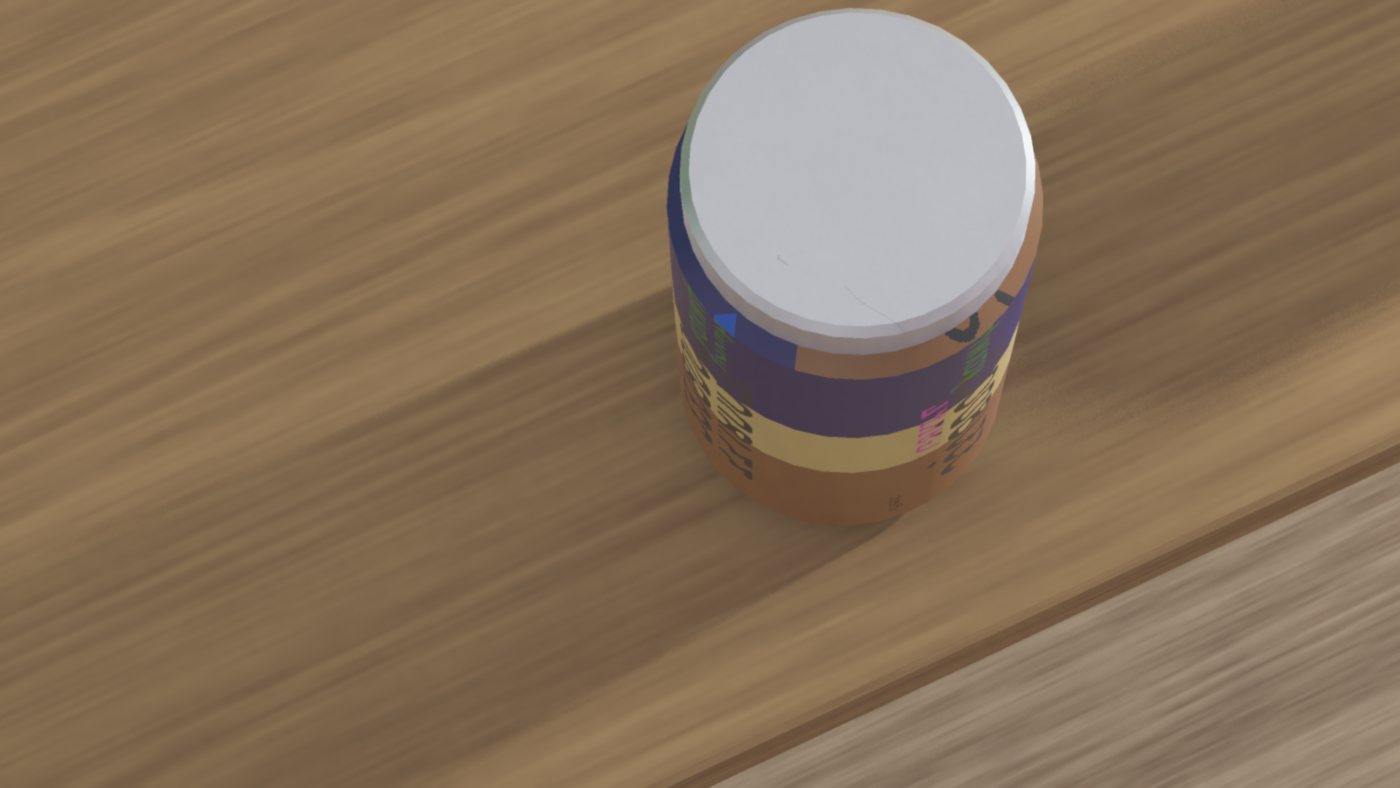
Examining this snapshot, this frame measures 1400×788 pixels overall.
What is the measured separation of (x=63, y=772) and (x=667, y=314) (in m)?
0.19

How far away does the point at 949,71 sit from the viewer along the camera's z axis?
665 millimetres

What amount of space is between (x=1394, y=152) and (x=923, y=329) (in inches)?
8.62

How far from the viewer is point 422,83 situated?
0.82m

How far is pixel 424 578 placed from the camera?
782mm

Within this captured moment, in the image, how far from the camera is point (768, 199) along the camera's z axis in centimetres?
65.7

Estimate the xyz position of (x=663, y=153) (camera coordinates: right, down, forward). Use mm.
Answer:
(-10, -64, 817)

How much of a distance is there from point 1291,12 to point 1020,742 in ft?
2.92

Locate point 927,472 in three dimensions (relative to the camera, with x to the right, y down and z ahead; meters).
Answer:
(0.056, 0.019, 0.752)

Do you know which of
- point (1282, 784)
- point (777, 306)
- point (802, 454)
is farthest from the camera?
point (1282, 784)

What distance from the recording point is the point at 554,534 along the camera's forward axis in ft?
2.58

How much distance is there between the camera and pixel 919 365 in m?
0.67

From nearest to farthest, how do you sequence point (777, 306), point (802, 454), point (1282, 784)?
point (777, 306) → point (802, 454) → point (1282, 784)

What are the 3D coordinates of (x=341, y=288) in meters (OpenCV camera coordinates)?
(-0.095, -0.028, 0.807)

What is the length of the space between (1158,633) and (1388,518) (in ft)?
0.48

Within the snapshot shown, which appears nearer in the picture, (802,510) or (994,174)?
(994,174)

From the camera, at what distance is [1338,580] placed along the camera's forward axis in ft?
5.55

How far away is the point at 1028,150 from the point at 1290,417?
0.544ft

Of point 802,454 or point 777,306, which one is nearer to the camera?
point 777,306

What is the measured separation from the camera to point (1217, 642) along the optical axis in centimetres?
168.1

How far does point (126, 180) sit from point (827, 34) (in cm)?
23.6

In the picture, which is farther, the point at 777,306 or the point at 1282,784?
the point at 1282,784

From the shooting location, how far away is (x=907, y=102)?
663 millimetres
